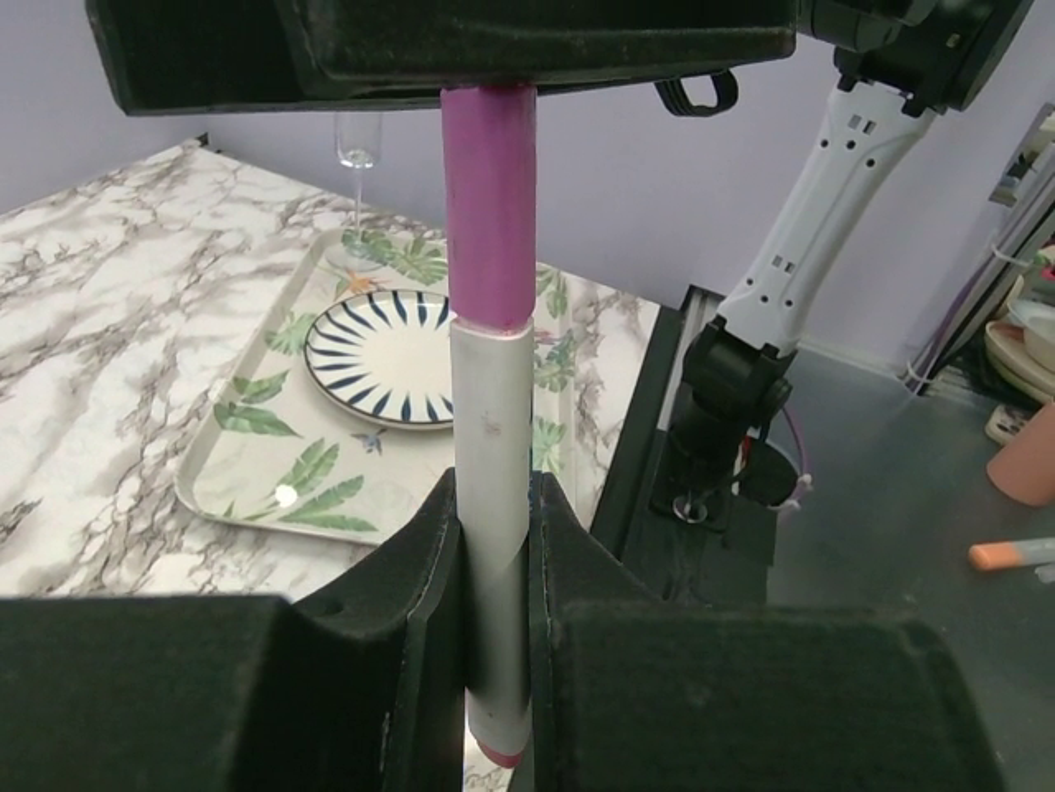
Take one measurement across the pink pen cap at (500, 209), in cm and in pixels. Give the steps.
Real span ~ 1.2 cm
Edge pixels: (447, 211), (534, 209)
Span in the image = sqrt((534 - 447)**2 + (211 - 209)**2) = 87 px
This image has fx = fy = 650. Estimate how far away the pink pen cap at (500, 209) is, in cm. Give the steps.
Distance = focal length * real span / span in the image = 650 * 1.2 / 87 = 9.0 cm
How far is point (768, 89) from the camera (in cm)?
70.0
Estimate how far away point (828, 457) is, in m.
0.66
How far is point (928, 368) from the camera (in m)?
0.78
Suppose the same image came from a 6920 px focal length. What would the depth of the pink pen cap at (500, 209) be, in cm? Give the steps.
Distance = focal length * real span / span in the image = 6920 * 1.2 / 87 = 95.4 cm
